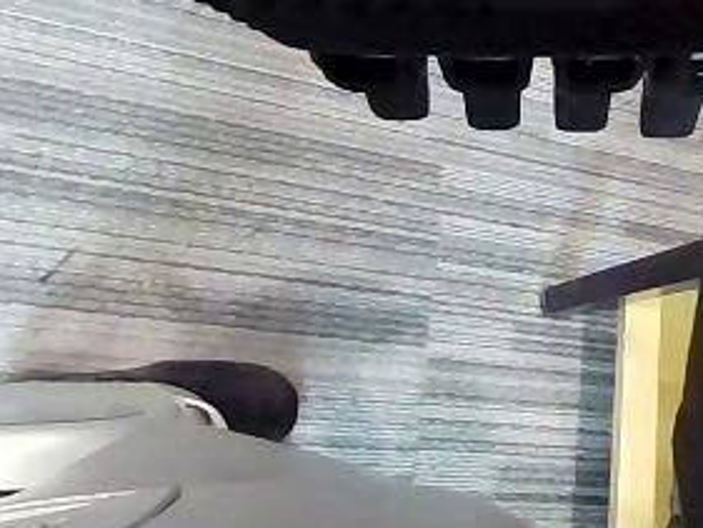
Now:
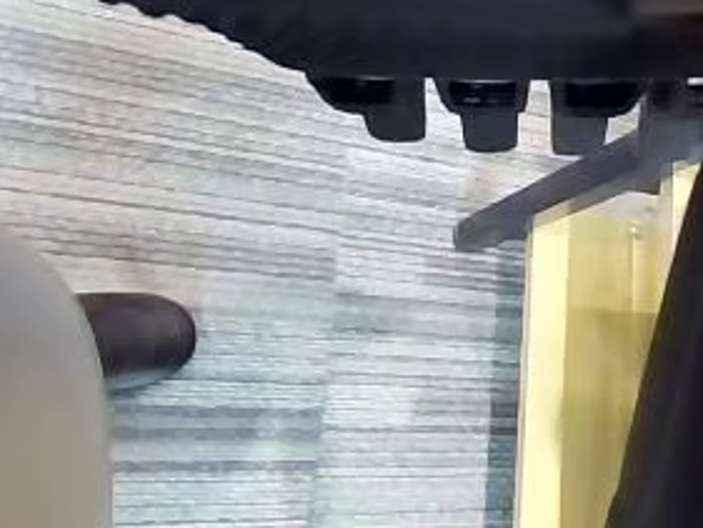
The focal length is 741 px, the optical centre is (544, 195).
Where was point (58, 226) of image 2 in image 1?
[174, 294]
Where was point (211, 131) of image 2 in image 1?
[315, 200]
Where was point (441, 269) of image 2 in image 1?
[528, 334]
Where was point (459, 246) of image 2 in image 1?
[545, 311]
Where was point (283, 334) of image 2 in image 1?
[378, 399]
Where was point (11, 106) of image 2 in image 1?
[133, 179]
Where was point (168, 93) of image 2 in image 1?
[276, 165]
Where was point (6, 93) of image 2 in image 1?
[129, 167]
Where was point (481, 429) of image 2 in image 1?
[565, 497]
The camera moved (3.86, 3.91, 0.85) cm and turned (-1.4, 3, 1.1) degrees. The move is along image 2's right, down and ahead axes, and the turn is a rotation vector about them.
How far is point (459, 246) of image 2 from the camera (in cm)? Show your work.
In image 1: (545, 311)
Lens distortion: small
Without the rotation = (545, 311) rotated by (1.4, -3, -1.1) degrees = (508, 293)
Disparity in x = 508 - 459 = 49 px
Pixels from centre = 508 - 544 = -36 px
Depth = (focal length · move right - pixels from centre · move ahead) / disparity = (741 · 3.86 - (-36) · 0.85) / 49 = (2860.26 - (-30.6)) / 49 = 2890.86 / 49 = 59.0 cm
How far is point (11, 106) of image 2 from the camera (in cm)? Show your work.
In image 1: (133, 179)
Lens distortion: small
Without the rotation = (133, 179) rotated by (1.4, -3, -1.1) degrees = (80, 169)
Disparity in x = 80 - 11 = 69 px
Pixels from centre = 80 - 544 = -464 px
Depth = (focal length · move right - pixels from centre · move ahead) / disparity = (741 · 3.86 - (-464) · 0.85) / 69 = (2860.26 - (-394.4)) / 69 = 3254.66 / 69 = 47.2 cm
